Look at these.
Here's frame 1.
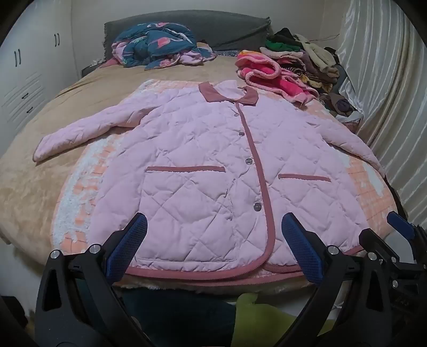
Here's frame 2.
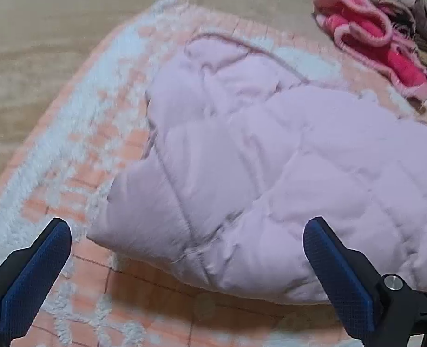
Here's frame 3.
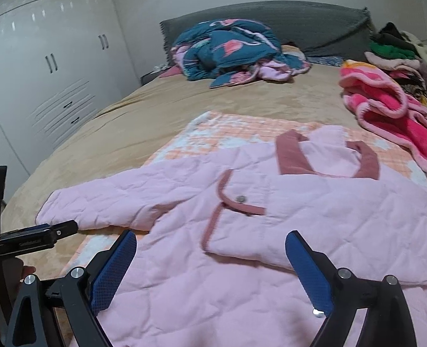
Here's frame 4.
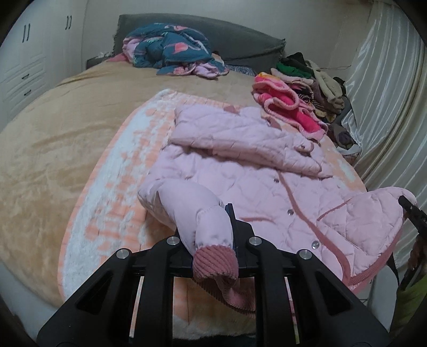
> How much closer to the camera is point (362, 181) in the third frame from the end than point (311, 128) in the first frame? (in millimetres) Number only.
208
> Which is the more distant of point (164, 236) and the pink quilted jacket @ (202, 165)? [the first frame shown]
pink quilted jacket @ (202, 165)
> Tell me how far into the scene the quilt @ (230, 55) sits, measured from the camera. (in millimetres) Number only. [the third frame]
896
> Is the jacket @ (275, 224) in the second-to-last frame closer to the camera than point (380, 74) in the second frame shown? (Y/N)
Y
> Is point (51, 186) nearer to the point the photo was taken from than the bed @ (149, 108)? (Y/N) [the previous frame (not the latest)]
Y
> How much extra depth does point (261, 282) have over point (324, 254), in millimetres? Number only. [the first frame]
139
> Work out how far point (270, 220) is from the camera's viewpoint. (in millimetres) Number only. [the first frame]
240
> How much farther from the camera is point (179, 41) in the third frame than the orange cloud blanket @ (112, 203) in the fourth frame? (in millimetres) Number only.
1062
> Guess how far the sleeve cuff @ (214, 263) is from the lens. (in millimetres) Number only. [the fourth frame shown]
59
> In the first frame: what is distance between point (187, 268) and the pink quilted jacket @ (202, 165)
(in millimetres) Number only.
176
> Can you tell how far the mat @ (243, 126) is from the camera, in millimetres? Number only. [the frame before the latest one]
546
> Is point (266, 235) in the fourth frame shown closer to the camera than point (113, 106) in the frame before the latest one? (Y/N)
Y
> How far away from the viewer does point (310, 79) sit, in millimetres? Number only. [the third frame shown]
877
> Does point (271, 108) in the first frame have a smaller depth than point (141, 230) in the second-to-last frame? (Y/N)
N
